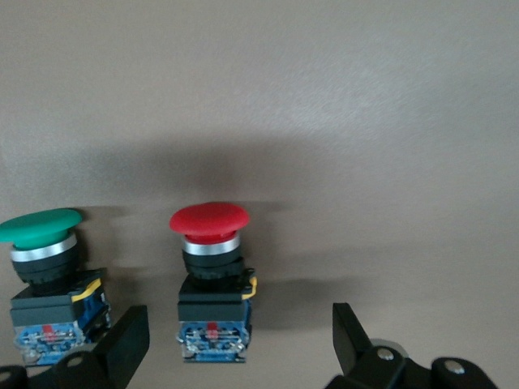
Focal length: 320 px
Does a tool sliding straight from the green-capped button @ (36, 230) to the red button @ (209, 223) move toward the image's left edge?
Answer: No
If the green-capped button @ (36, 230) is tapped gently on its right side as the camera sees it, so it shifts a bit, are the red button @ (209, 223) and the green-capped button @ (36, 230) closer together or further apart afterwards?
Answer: Further apart
